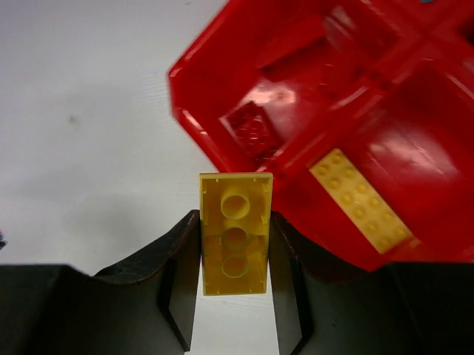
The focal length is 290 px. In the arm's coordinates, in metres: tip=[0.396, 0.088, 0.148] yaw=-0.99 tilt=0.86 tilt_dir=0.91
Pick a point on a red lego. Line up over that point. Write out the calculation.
Red lego: at (254, 129)
Spot straight below the gripper: (234, 217)
Gap right in the picture ≈ -0.029 m, after correcting for the viewing angle (in raw pixels, the point is right of the landing spot)
Gap up in the picture ≈ 0.057 m
Picture right, in the arm's axes = (cos(yaw), sin(yaw)) = (cos(-0.99), sin(-0.99)) = (0.549, -0.836)
Picture up, in the arm's axes = (-sin(yaw), cos(yaw)) = (0.836, 0.549)
Move = gap right × picture right + gap up × picture up = -0.029 × (0.549, -0.836) + 0.057 × (0.836, 0.549) = (0.032, 0.056) m
Goal = tip + move = (0.396, 0.088) + (0.032, 0.056) = (0.428, 0.144) m
Distance to move = √(0.032² + 0.056²) = 0.064 m
Lined up before moving (within 0.02 m)? 0.064 ≥ 0.02, so no
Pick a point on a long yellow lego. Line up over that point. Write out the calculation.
Long yellow lego: at (361, 211)
Spot straight below the gripper: (234, 217)
Gap right in the picture ≈ 0.064 m
Gap up in the picture ≈ -0.016 m, after correcting for the viewing angle (in raw pixels, the point is above the landing spot)
Picture right, in the arm's axes = (cos(yaw), sin(yaw)) = (cos(-0.99), sin(-0.99)) = (0.549, -0.836)
Picture up, in the arm's axes = (-sin(yaw), cos(yaw)) = (0.836, 0.549)
Move = gap right × picture right + gap up × picture up = 0.064 × (0.549, -0.836) + (-0.016) × (0.836, 0.549) = (0.022, -0.062) m
Goal = tip + move = (0.396, 0.088) + (0.022, -0.062) = (0.418, 0.026) m
Distance to move = √(0.022² + (-0.062)²) = 0.066 m
Lined up before moving (within 0.02 m)? 0.066 ≥ 0.02, so no
